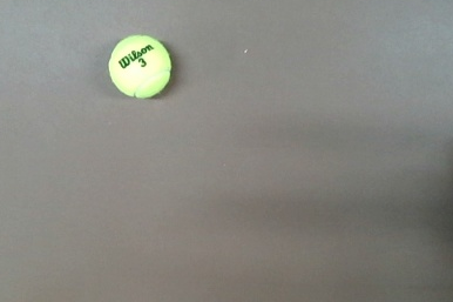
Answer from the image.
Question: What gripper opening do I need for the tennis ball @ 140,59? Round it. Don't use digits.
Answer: seven centimetres

